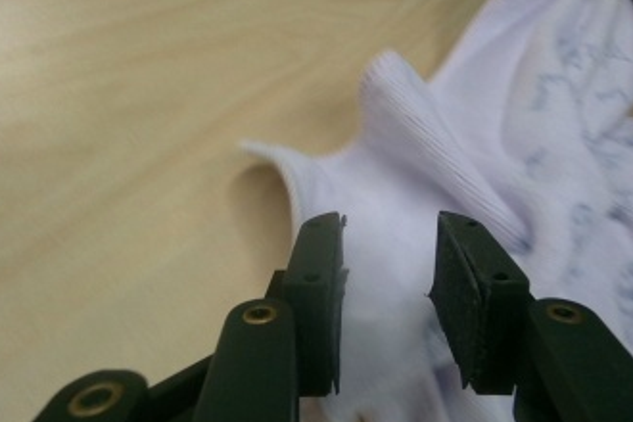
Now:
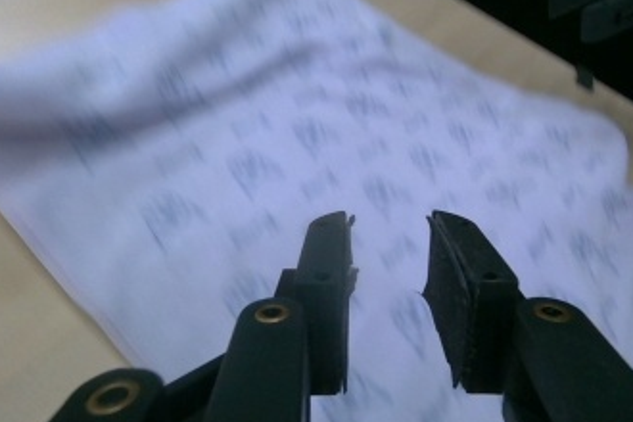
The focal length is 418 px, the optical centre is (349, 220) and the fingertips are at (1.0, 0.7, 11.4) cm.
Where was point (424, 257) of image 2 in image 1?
[432, 258]
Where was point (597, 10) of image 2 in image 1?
out of view
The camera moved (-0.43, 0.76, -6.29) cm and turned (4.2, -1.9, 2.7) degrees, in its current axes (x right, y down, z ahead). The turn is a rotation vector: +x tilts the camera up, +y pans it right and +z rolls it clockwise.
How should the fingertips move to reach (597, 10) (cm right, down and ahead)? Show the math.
Same point in image 1: out of view, so can't triangulate
Depth ≈ 27.1 cm
Right of the camera ≈ 16.3 cm
Down from the camera ≈ -13.8 cm
From the fingertips = (right, down, depth) - fingertips = (16.3, -13.8, 27.1) - (1.0, 0.7, 11.4) = (15.3, -14.5, 15.7) cm
Between the fingers? no
